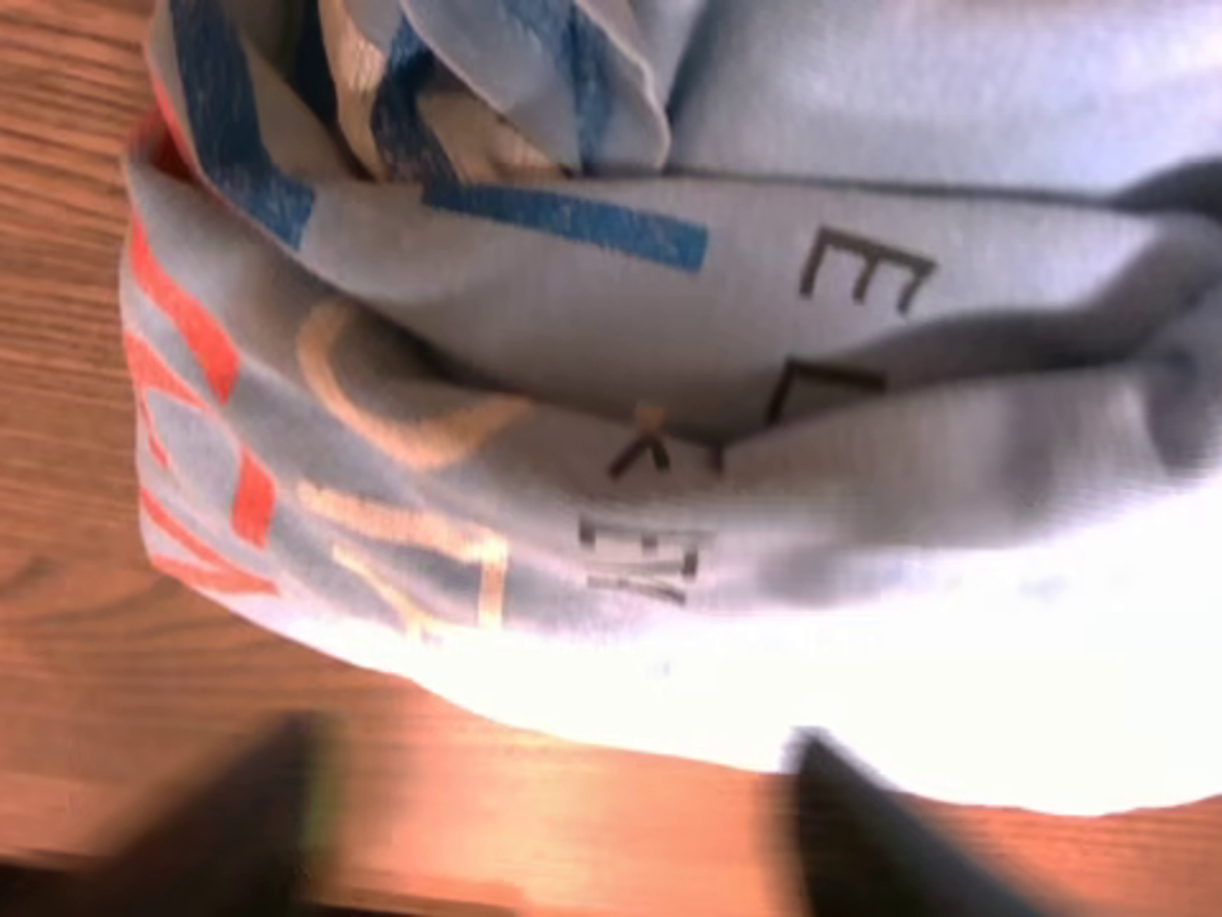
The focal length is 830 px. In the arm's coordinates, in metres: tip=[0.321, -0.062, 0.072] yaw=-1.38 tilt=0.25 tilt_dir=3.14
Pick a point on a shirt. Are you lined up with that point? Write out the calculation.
Shirt: at (762, 383)
Where the gripper would land: (561, 588)
Error right in the picture ~ 0.023 m
Error up in the picture ~ 0.031 m
Picture right, in the arm's axes = (cos(yaw), sin(yaw)) = (cos(-1.38), sin(-1.38)) = (0.190, -0.982)
Picture up, in the arm's axes = (-sin(yaw), cos(yaw)) = (0.982, 0.190)
Move = error right * picture right + error up * picture up = 0.023 * (0.190, -0.982) + 0.031 * (0.982, 0.190) = (0.035, -0.017) m
Target = tip + move = (0.321, -0.062) + (0.035, -0.017) = (0.356, -0.079) m
Distance to move = sqrt(0.035**2 + (-0.017)**2) = 0.039 m
Lined up (within 0.02 m)? 0.039 >= 0.02, so no
